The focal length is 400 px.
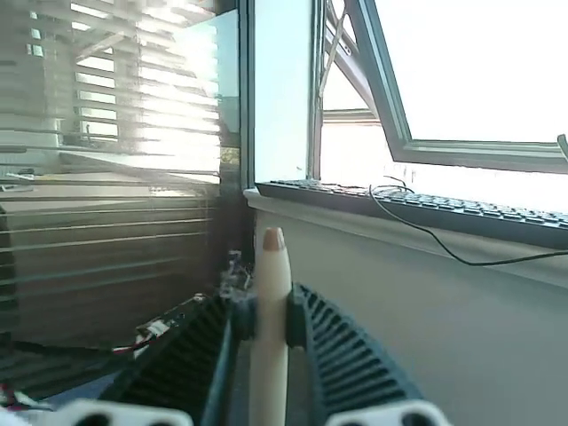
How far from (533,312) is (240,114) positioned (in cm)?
59.6

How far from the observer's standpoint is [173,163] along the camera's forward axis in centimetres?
72.6

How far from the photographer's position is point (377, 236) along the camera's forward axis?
1.796 feet

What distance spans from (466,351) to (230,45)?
65.6cm

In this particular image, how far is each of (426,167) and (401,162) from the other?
64mm

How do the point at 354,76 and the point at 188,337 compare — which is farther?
the point at 354,76

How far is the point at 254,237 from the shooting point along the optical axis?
82.8 cm

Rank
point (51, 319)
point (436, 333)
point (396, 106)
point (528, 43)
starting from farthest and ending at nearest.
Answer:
point (396, 106) > point (528, 43) > point (51, 319) > point (436, 333)

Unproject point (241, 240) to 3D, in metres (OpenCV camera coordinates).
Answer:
(-0.112, 0.056, 0.839)

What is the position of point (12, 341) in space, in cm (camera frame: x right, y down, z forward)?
(-42.5, 19.2, 60.1)

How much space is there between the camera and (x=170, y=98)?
70.8 centimetres

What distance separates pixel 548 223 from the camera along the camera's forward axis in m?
0.406

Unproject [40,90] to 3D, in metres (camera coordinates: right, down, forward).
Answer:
(-0.369, -0.177, 0.580)

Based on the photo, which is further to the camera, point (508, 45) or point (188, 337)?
point (508, 45)

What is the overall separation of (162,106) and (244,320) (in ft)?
2.160

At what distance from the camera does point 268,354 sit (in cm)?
12.7

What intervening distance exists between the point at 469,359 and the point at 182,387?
494mm

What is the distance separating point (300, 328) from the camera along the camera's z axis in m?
0.117

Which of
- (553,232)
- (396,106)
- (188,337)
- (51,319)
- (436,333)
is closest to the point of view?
(188,337)

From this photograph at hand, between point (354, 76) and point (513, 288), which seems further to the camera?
point (354, 76)

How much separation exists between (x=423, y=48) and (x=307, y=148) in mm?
352

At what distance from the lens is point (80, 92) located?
61.3 cm

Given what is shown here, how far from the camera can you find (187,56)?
71.8 centimetres
